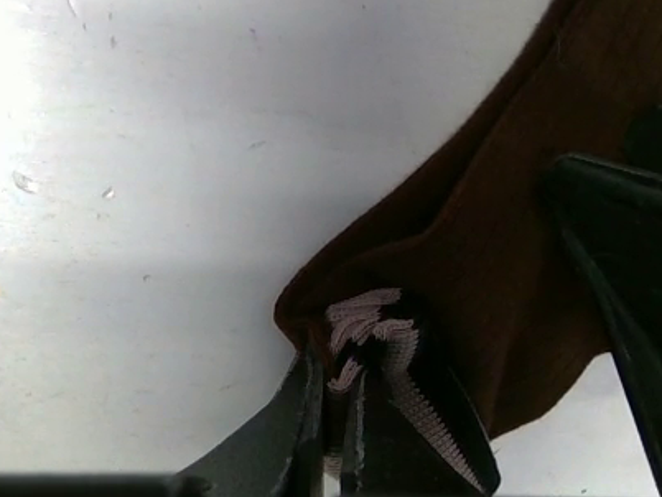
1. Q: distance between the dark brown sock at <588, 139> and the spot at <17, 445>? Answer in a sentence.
The dark brown sock at <588, 139> and the spot at <17, 445> are 15.0 centimeters apart.
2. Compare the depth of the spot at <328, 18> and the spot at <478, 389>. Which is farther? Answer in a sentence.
Of the spot at <328, 18> and the spot at <478, 389>, the one with the larger depth is the spot at <478, 389>.
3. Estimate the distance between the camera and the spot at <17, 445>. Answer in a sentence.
The z-distance from the camera to the spot at <17, 445> is 14.7 centimeters.
